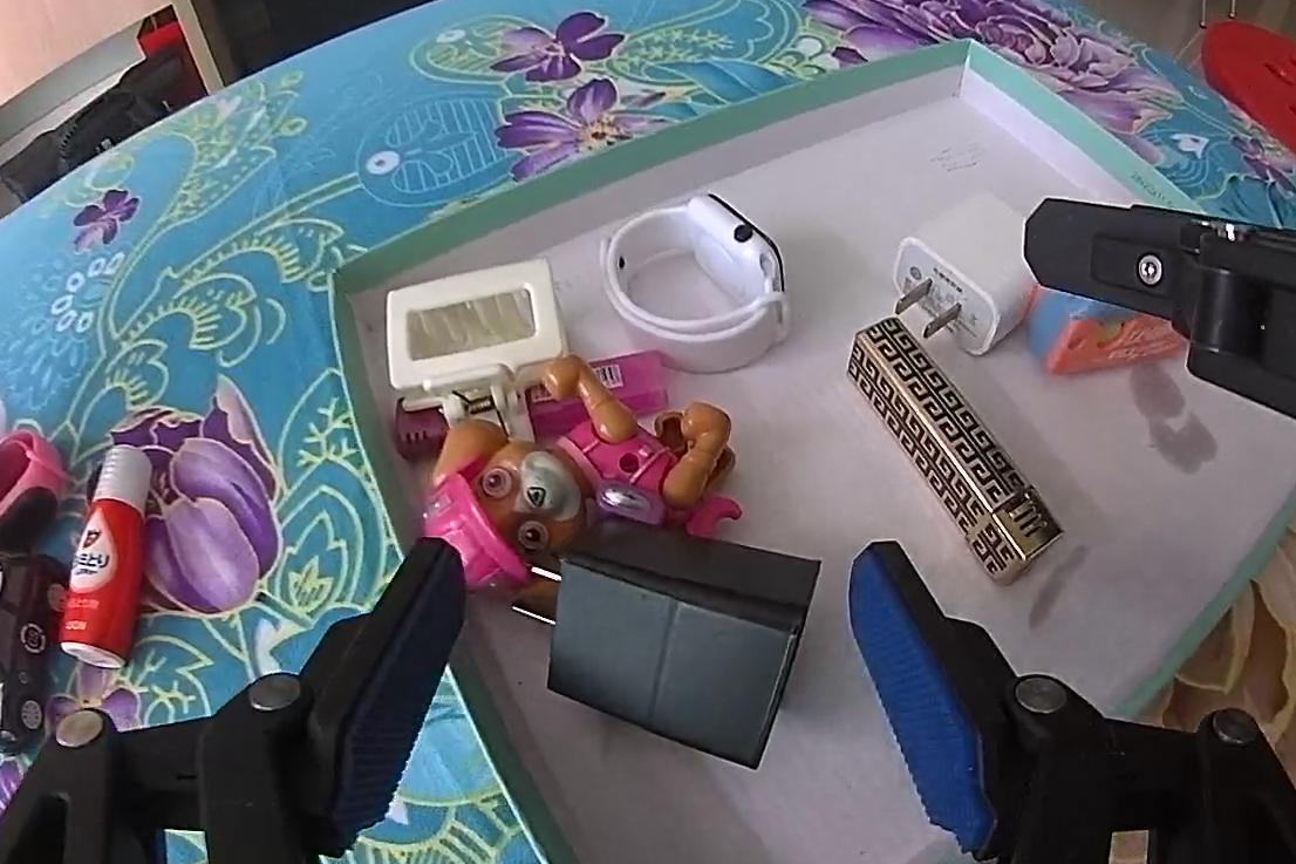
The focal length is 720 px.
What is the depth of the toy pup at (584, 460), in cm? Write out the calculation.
True span ≈ 7.7 cm
Edge pixels: (426, 504), (729, 420)
Span in pixels = √((729 − 426)² + (504 − 420)²) = 314 px
Depth = focal length × true span / span in pixels = 720 × 7.7 / 314 = 17.7 cm
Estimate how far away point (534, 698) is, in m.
0.162
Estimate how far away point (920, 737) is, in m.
0.080
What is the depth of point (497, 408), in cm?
19.2
